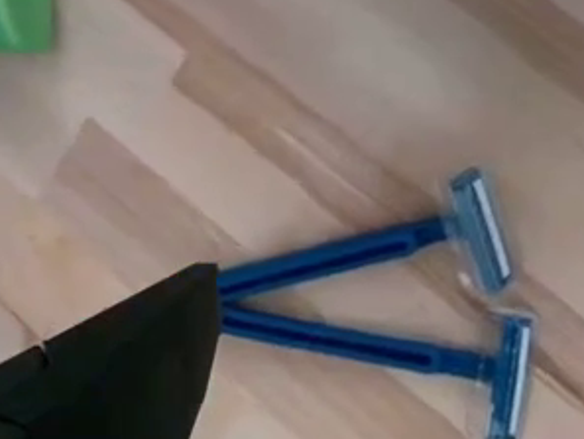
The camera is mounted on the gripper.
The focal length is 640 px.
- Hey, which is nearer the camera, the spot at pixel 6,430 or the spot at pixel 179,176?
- the spot at pixel 6,430
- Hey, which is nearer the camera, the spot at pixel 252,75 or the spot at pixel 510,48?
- the spot at pixel 510,48
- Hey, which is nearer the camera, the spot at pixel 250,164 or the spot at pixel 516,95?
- the spot at pixel 516,95
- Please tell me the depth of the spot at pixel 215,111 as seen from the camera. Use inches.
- 9.2 in
